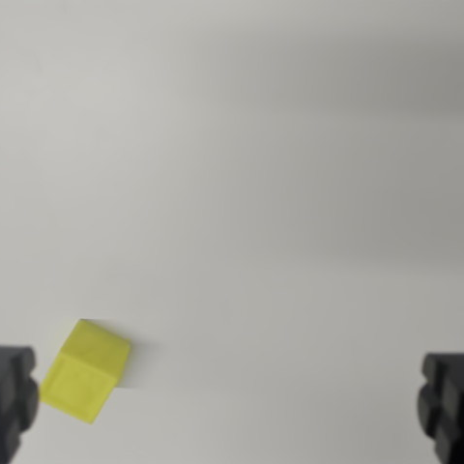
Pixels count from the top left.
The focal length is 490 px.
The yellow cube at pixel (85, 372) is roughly 5.7 cm across.
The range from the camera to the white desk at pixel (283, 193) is 41.5 cm.
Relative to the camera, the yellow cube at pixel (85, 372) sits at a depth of 41.5 cm.
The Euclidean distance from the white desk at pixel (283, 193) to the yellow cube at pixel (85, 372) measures 22.5 cm.
